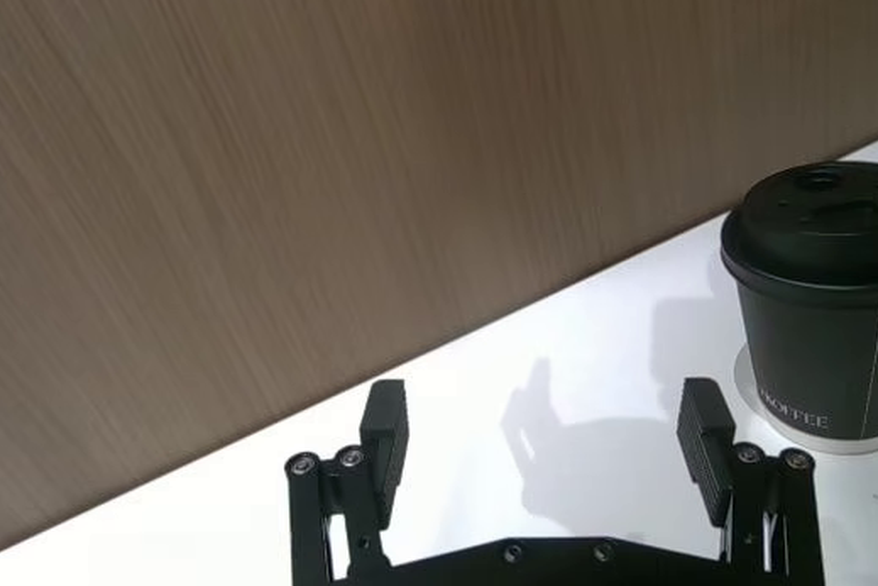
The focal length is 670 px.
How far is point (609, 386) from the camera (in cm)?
34.8
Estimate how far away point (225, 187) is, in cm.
32.4
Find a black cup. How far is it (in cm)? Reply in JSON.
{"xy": [846, 253], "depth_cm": 22.6}
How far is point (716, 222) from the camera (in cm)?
47.4
